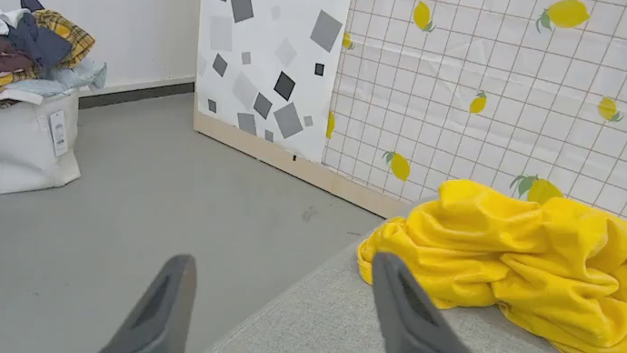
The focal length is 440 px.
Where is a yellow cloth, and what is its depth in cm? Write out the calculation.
Location: (552, 259)
Opposite edges: (527, 330), (580, 203)
Span in pixels = √((580 - 527)² + (330 - 203)²) = 138 px
Real span ≈ 9.6 cm
Depth = focal length × real span / span in pixels = 440 × 9.6 / 138 = 30.6 cm
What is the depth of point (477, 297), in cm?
33.1
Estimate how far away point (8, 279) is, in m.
0.877
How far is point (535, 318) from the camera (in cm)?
31.0
